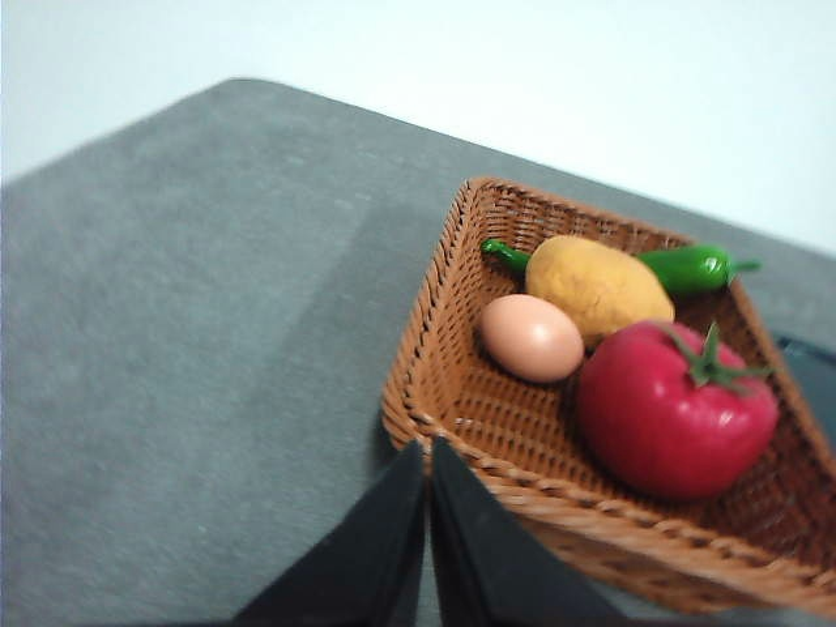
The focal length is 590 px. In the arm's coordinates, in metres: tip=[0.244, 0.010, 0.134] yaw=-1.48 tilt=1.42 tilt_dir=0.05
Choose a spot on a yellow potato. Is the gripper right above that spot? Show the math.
Yellow potato: pixel (594, 282)
Spot straight below the gripper: below the picture
Error right in the picture ≈ 0.109 m
Error up in the picture ≈ 0.212 m
Picture right, in the arm's axes = (cos(yaw), sin(yaw)) = (cos(-1.48), sin(-1.48)) = (0.091, -0.996)
Picture up, in the arm's axes = (-sin(yaw), cos(yaw)) = (0.996, 0.091)
Move = error right * picture right + error up * picture up = 0.109 * (0.091, -0.996) + 0.212 * (0.996, 0.091) = (0.221, -0.089) m
Goal = tip + move = (0.244, 0.010) + (0.221, -0.089) = (0.465, -0.079) m
Distance to move = sqrt(0.221^2 + (-0.089)^2) = 0.238 m
Lined up (within 0.02 m)? 0.238 >= 0.02, so no
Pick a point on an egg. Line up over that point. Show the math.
Egg: pixel (529, 337)
Spot straight below the gripper: below the picture
Error right in the picture ≈ 0.072 m
Error up in the picture ≈ 0.171 m
Picture right, in the arm's axes = (cos(yaw), sin(yaw)) = (cos(-1.48), sin(-1.48)) = (0.091, -0.996)
Picture up, in the arm's axes = (-sin(yaw), cos(yaw)) = (0.996, 0.091)
Move = error right * picture right + error up * picture up = 0.072 * (0.091, -0.996) + 0.171 * (0.996, 0.091) = (0.177, -0.056) m
Goal = tip + move = (0.244, 0.010) + (0.177, -0.056) = (0.421, -0.046) m
Distance to move = sqrt(0.177^2 + (-0.056)^2) = 0.186 m
Lined up to begin with (within 0.02 m)? 0.186 >= 0.02, so no
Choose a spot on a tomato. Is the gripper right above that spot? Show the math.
Tomato: pixel (673, 412)
Spot straight below the gripper: below the picture
Error right in the picture ≈ 0.116 m
Error up in the picture ≈ 0.102 m
Picture right, in the arm's axes = (cos(yaw), sin(yaw)) = (cos(-1.48), sin(-1.48)) = (0.091, -0.996)
Picture up, in the arm's axes = (-sin(yaw), cos(yaw)) = (0.996, 0.091)
Move = error right * picture right + error up * picture up = 0.116 * (0.091, -0.996) + 0.102 * (0.996, 0.091) = (0.112, -0.106) m
Goal = tip + move = (0.244, 0.010) + (0.112, -0.106) = (0.356, -0.096) m
Distance to move = sqrt(0.112^2 + (-0.106)^2) = 0.154 m
Lined up (within 0.02 m)? 0.154 >= 0.02, so no
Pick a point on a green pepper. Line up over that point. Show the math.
Green pepper: pixel (691, 268)
Spot straight below the gripper: below the picture
Error right in the picture ≈ 0.184 m
Error up in the picture ≈ 0.257 m
Picture right, in the arm's axes = (cos(yaw), sin(yaw)) = (cos(-1.48), sin(-1.48)) = (0.091, -0.996)
Picture up, in the arm's axes = (-sin(yaw), cos(yaw)) = (0.996, 0.091)
Move = error right * picture right + error up * picture up = 0.184 * (0.091, -0.996) + 0.257 * (0.996, 0.091) = (0.273, -0.160) m
Goal = tip + move = (0.244, 0.010) + (0.273, -0.160) = (0.517, -0.150) m
Distance to move = sqrt(0.273^2 + (-0.160)^2) = 0.316 m
Lined up to begin with (within 0.02 m)? 0.316 >= 0.02, so no
